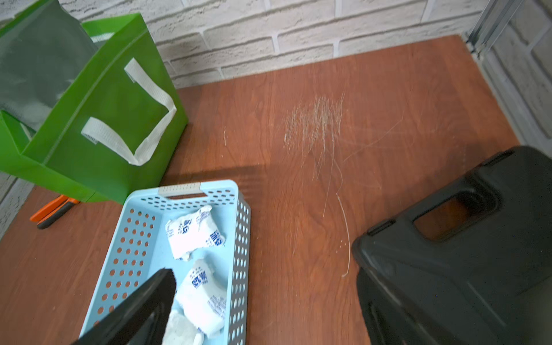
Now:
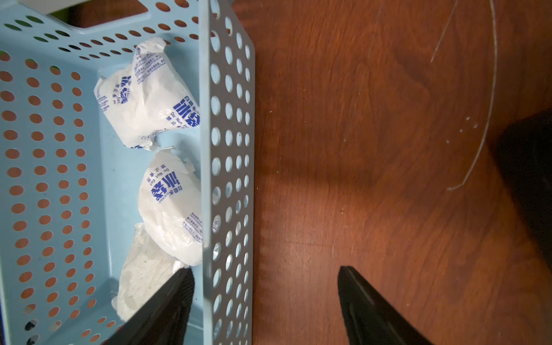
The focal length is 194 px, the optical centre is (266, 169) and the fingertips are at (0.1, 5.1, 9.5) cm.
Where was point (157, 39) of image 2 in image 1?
[209, 205]
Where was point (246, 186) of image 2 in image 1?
[244, 278]
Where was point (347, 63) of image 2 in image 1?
[291, 216]
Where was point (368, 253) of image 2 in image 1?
[313, 320]
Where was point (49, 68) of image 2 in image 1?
[144, 215]
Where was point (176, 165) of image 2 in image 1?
[205, 267]
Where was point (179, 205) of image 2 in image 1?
[206, 291]
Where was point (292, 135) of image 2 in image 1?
[268, 250]
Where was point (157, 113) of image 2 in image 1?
[202, 238]
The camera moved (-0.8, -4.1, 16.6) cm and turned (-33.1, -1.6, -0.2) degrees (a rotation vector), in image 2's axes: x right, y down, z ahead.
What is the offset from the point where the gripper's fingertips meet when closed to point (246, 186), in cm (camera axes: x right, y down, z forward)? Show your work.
Match in image 1: (244, 278)
Lens distortion: small, but non-square pixels can throw off triangulation
Depth ≈ 15.1 cm
Right of the camera = (x - centre x) · depth / focal length = (246 - 266) · 15.1 / 194 = -1.6 cm
Down from the camera = (y - centre y) · depth / focal length = (186 - 169) · 15.1 / 194 = 1.3 cm
Offset = (right, down, depth) - fingertips = (-1.6, 1.3, 15.1) - (0.1, 5.1, 9.5) = (-1.7, -3.8, 5.6) cm
Would the fingertips close on that exact spot? no
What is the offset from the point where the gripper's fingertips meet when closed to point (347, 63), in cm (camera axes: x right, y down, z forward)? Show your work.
Match in image 1: (291, 216)
Lens distortion: small
Corrected for the turn = (291, 216) rotated by (33.1, 1.6, 0.2) degrees = (298, 100)
Disparity in x = 298 - 347 = -49 px
Pixels from centre = 298 - 266 = 32 px
Depth = (focal length · move right - pixels from centre · move ahead) / disparity = (194 · (-0.8) - 32 · 16.6) / (-49) = (-155.2 - 531.2) / (-49) = -686.4 / (-49) = 14.0 cm
Right of the camera ≈ 5.9 cm
Down from the camera ≈ -7.2 cm
Offset = (right, down, depth) - fingertips = (5.9, -7.2, 14.0) - (0.1, 5.1, 9.5) = (5.8, -12.3, 4.5) cm
Would the fingertips close on that exact spot? no
